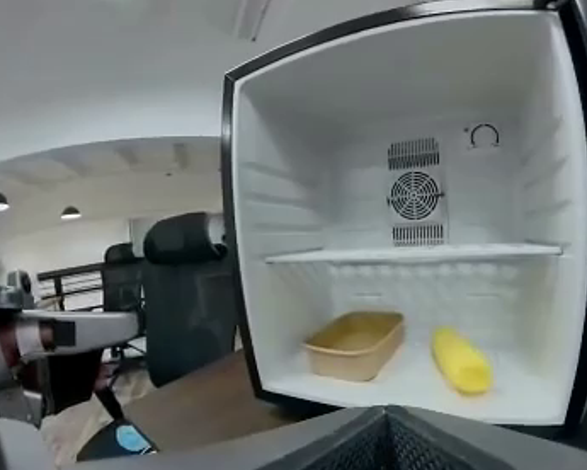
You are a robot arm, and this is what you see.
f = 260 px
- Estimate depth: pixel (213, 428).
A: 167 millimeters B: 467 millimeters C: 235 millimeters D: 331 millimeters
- D
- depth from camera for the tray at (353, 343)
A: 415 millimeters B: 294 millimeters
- A
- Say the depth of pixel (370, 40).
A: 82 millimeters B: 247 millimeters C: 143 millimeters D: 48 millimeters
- B
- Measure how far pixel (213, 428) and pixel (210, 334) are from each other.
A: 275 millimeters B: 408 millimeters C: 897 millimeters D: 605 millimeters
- D
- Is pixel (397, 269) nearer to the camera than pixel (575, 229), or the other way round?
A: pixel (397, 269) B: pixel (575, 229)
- B
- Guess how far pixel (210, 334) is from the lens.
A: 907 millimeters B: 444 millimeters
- A
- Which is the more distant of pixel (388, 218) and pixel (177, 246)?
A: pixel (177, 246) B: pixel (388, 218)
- A
